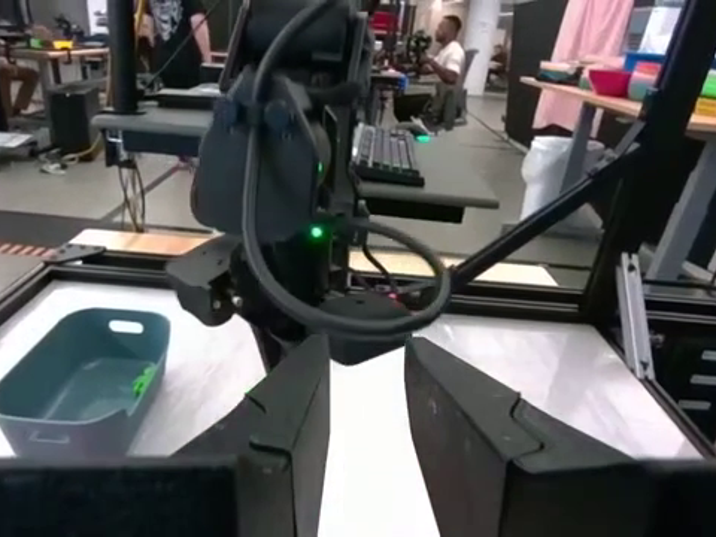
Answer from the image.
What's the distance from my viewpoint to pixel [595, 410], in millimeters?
Estimated at 497 millimeters.
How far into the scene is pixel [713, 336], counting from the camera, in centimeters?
Its depth is about 66.3 centimeters.
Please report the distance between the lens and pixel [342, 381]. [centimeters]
Its depth is about 49.2 centimeters.
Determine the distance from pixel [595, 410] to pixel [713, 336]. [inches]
Estimated: 11.3 inches.
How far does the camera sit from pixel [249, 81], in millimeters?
It's 225 millimeters away.
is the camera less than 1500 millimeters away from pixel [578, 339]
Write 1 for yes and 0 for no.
1
